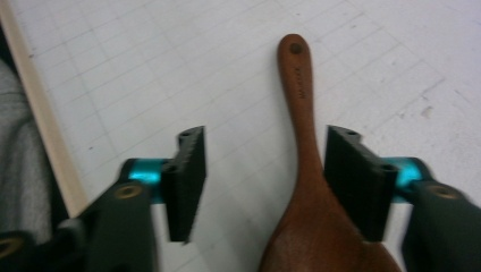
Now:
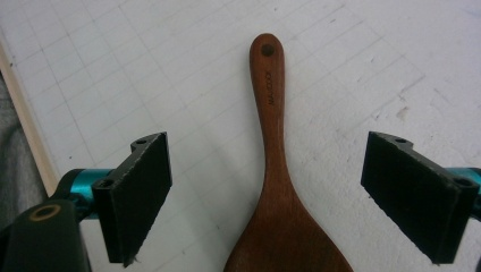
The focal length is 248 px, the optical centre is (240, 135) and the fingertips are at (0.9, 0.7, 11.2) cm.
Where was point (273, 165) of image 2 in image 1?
[308, 156]
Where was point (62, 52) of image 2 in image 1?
[85, 46]
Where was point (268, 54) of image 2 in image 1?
[296, 52]
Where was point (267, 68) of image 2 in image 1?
[296, 65]
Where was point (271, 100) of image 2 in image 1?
[302, 94]
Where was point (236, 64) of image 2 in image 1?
[261, 62]
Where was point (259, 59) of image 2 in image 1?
[287, 56]
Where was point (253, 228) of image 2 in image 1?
[290, 219]
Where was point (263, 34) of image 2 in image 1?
[290, 34]
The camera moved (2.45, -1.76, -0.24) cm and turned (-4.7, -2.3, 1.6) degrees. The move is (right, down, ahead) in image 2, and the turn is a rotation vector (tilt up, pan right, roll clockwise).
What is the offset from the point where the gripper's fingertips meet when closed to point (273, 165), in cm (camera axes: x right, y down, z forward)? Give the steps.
Match in image 1: (308, 156)
Lens distortion: small
Without the rotation = (308, 156) rotated by (4.7, 2.3, -1.6) degrees = (319, 134)
Disparity in x = 319 - 273 = 46 px
Pixels from centre = 319 - 240 = 79 px
Depth = (focal length × move right - pixels from centre × move ahead) / disparity = (248 × 2.45 - 79 × (-0.24)) / 46 = (607.6 - (-18.96)) / 46 = 626.56 / 46 = 13.6 cm
Right of the camera = (x - centre x) × depth / focal length = (273 - 240) × 13.6 / 248 = 1.8 cm
Down from the camera = (y - centre y) × depth / focal length = (165 - 135) × 13.6 / 248 = 1.6 cm
Offset = (right, down, depth) - fingertips = (1.8, 1.6, 13.6) - (0.9, 0.7, 11.2) = (0.9, 0.9, 2.4) cm
Would the fingertips close on that exact spot? no
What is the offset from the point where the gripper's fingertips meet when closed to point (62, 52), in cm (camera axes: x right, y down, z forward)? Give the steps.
Match in image 1: (85, 46)
Lens distortion: small
Without the rotation = (85, 46) rotated by (4.7, 2.3, -1.6) degrees = (91, 29)
Disparity in x = 91 - 62 = 29 px
Pixels from centre = 91 - 240 = -149 px
Depth = (focal length × move right - pixels from centre × move ahead) / disparity = (248 × 2.45 - (-149) × (-0.24)) / 29 = (607.6 - 35.76) / 29 = 571.84 / 29 = 19.7 cm
Right of the camera ≈ -14.3 cm
Down from the camera ≈ -6.7 cm
Offset = (right, down, depth) - fingertips = (-14.3, -6.7, 19.7) - (0.9, 0.7, 11.2) = (-15.2, -7.4, 8.5) cm
Would the fingertips close on that exact spot? no
